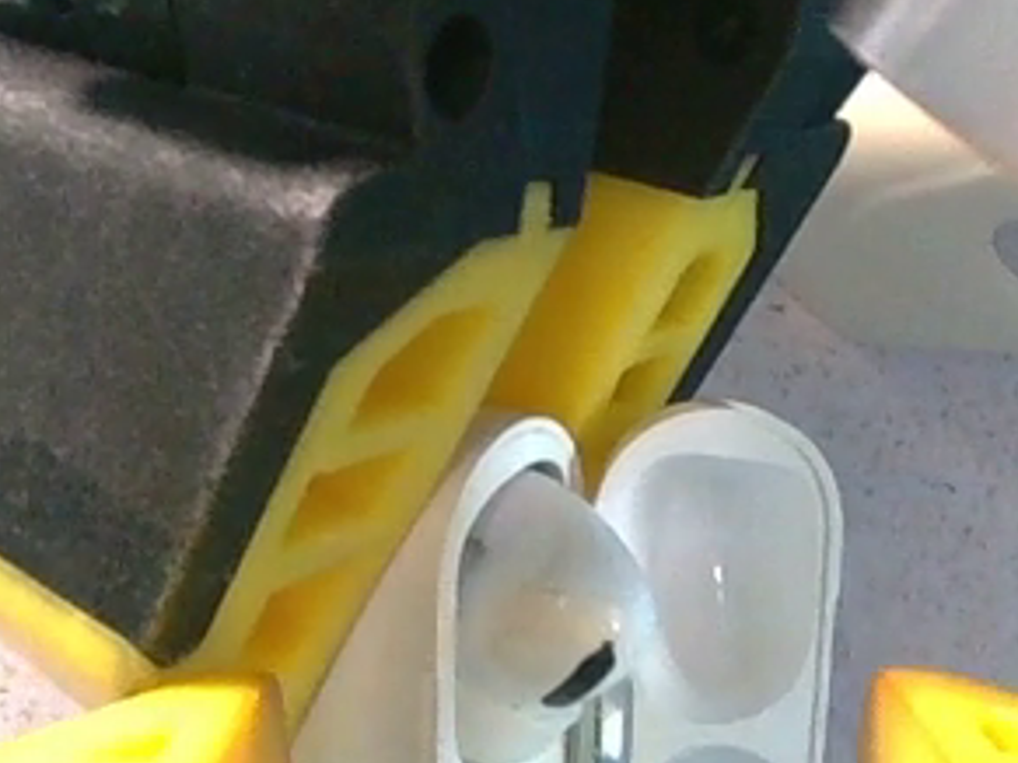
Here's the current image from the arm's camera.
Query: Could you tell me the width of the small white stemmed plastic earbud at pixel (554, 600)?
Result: 0.016 m.
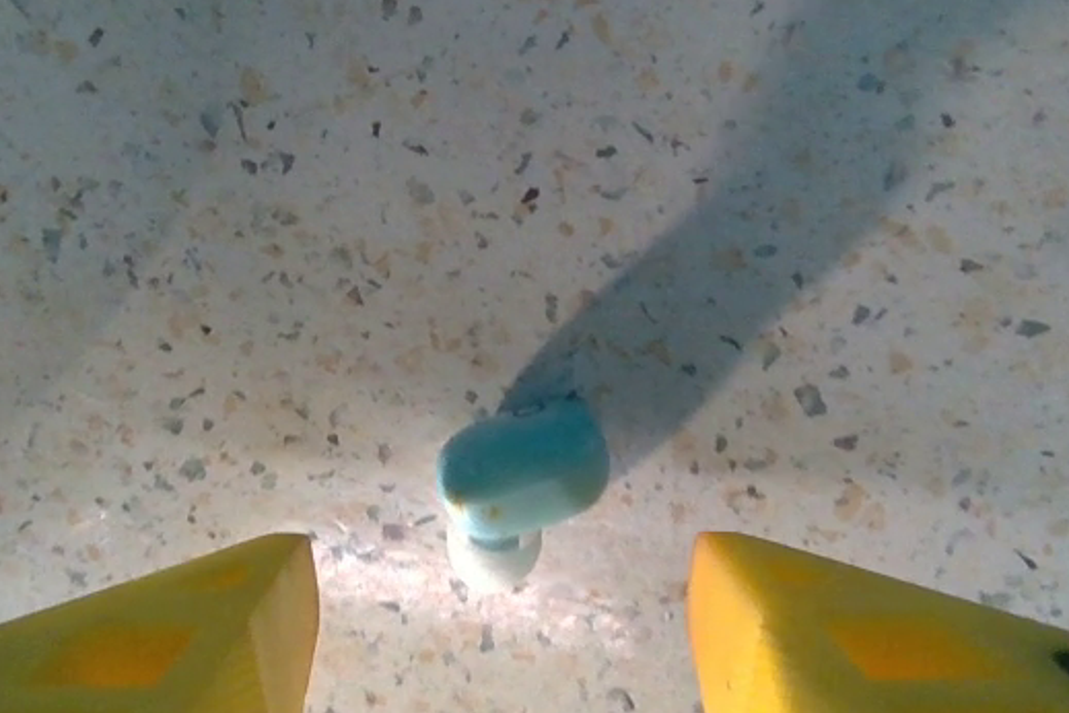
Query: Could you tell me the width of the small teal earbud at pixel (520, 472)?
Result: 0.020 m.
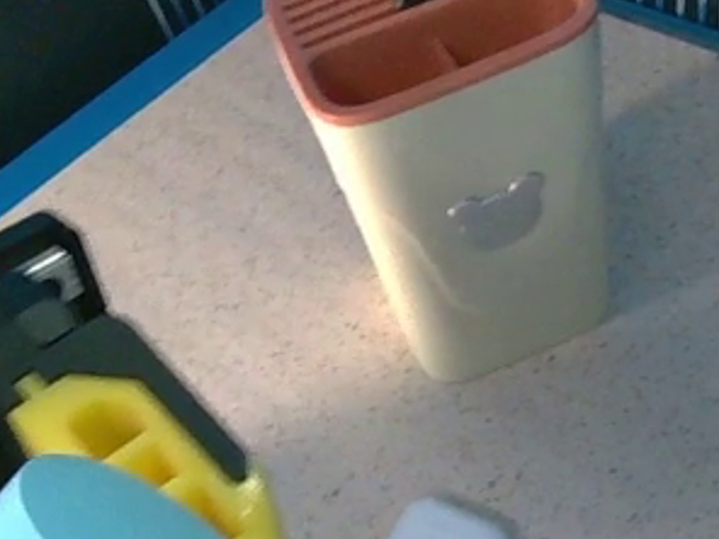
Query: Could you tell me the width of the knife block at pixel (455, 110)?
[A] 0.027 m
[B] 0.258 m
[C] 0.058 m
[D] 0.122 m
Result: D
